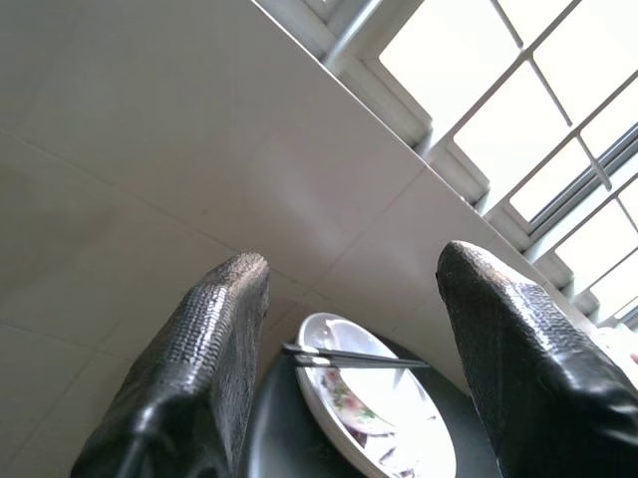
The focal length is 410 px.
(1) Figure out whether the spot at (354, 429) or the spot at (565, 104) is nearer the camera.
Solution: spot at (354, 429)
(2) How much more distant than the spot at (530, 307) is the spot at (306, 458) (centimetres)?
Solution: 26.4
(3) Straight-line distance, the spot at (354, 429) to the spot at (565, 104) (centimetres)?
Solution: 58.1
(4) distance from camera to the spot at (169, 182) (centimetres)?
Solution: 44.3
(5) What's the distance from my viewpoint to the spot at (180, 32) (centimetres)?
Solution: 36.6
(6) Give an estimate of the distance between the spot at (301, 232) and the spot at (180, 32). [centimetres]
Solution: 26.2
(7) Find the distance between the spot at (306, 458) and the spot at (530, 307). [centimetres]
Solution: 31.9
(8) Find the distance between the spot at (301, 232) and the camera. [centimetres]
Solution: 52.4
